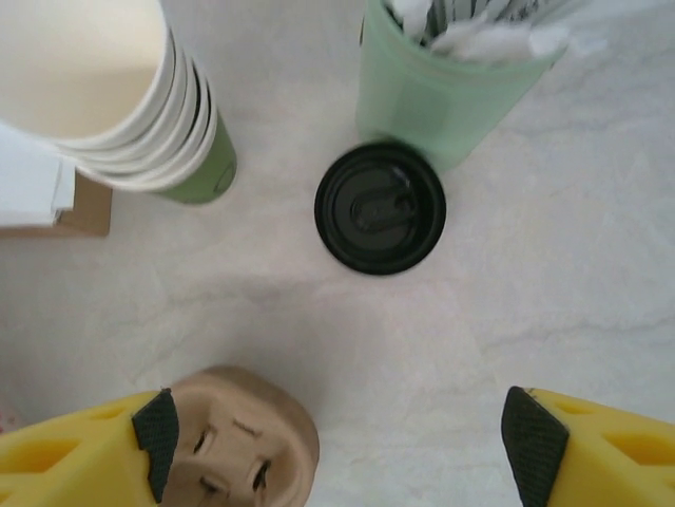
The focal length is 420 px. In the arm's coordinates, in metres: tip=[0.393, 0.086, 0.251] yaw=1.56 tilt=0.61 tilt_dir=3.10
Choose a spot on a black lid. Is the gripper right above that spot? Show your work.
Black lid: at (381, 198)
Spot straight below the gripper: (332, 345)
Offset right in the picture ≈ 0.036 m
Offset up in the picture ≈ 0.104 m
Picture right, in the arm's axes = (cos(yaw), sin(yaw)) = (cos(1.56), sin(1.56)) = (0.011, 1.000)
Picture up, in the arm's axes = (-sin(yaw), cos(yaw)) = (-1.000, 0.011)
Move = offset right × picture right + offset up × picture up = 0.036 × (0.011, 1.000) + 0.104 × (-1.000, 0.011) = (-0.104, 0.037) m
New position = tip + move = (0.393, 0.086) + (-0.104, 0.037) = (0.289, 0.123) m
Distance to move = √((-0.104)² + 0.037²) = 0.110 m
Lined up (within 0.02 m)? 0.110 ≥ 0.02, so no
